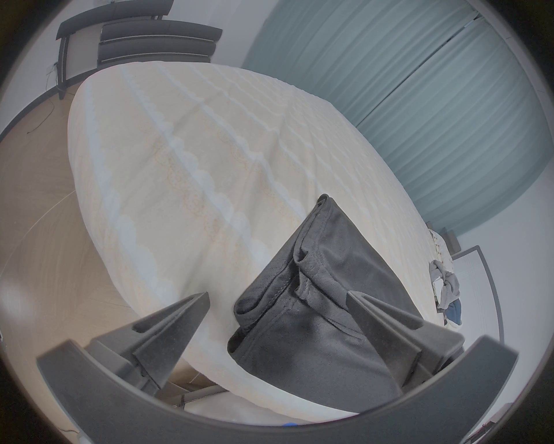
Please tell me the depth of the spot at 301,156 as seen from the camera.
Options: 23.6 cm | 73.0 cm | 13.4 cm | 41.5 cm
23.6 cm
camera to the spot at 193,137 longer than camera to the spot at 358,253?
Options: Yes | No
No
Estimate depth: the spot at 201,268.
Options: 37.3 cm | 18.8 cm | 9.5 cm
9.5 cm
